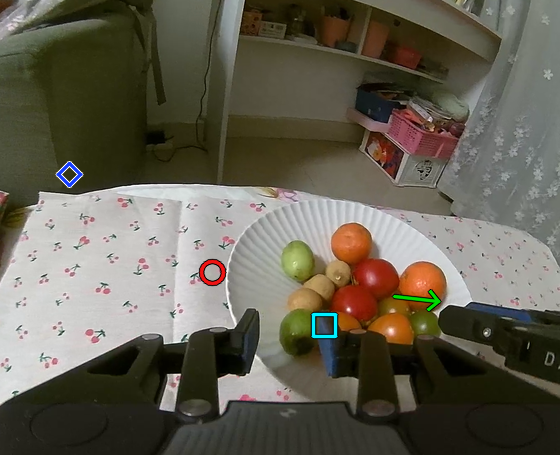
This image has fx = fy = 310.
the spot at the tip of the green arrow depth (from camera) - 8.9 in
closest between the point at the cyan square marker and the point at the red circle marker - the point at the cyan square marker
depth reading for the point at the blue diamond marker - 11.9 in
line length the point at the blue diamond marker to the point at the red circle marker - 8.7 in
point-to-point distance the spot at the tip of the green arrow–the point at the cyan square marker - 5.9 in
